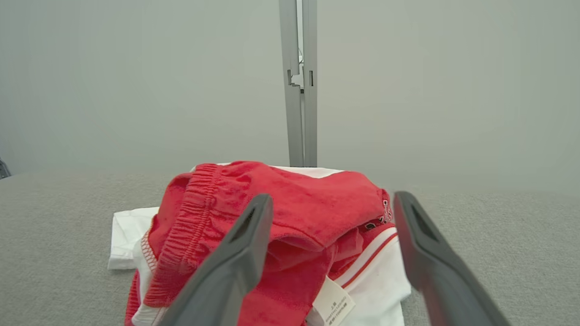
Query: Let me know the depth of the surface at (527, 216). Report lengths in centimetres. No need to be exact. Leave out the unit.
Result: 38
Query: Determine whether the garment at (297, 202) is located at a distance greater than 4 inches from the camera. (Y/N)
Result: Y
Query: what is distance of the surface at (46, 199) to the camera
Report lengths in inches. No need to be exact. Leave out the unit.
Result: 19
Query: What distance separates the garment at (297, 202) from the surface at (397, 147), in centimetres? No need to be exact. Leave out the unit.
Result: 62
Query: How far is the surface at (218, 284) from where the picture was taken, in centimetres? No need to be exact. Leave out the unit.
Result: 7
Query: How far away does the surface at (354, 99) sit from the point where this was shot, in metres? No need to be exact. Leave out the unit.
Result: 0.72
